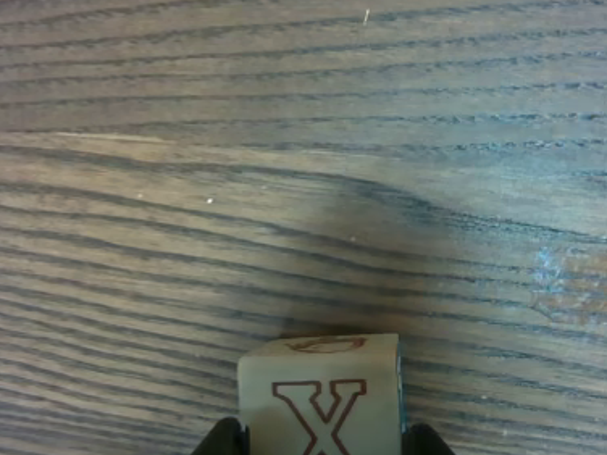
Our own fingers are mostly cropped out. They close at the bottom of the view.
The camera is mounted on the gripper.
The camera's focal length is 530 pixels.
<question>Fingertips to the pale wooden cube, what's the distance? [m]</question>
<answer>0.013 meters.</answer>
